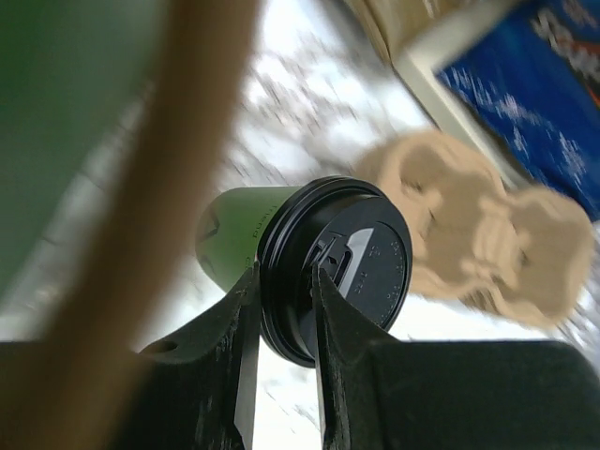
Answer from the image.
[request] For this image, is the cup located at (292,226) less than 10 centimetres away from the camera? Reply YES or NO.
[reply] NO
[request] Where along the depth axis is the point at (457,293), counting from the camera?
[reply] Around 25.2 centimetres
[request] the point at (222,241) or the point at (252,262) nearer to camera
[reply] The point at (252,262)
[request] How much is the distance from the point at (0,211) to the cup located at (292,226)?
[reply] Around 20.3 centimetres
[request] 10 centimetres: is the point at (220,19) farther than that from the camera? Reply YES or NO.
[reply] YES
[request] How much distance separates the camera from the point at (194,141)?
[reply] Around 26.8 centimetres
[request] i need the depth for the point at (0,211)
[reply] Around 22.9 centimetres
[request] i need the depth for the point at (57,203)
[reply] Around 24.0 centimetres
